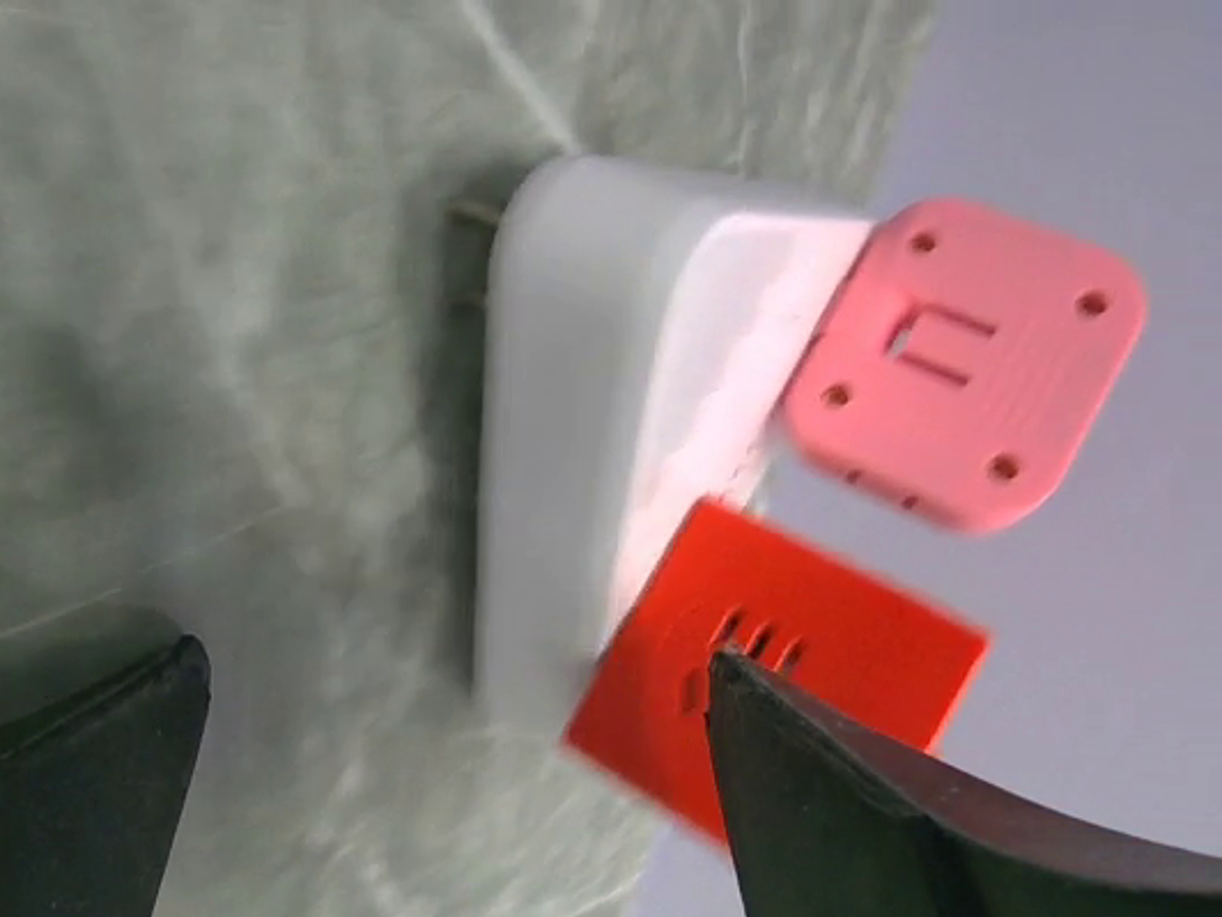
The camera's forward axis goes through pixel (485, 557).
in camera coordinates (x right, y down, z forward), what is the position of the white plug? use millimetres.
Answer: [25, -37, 129]
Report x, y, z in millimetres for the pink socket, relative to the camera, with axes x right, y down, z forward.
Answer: [101, -45, 183]
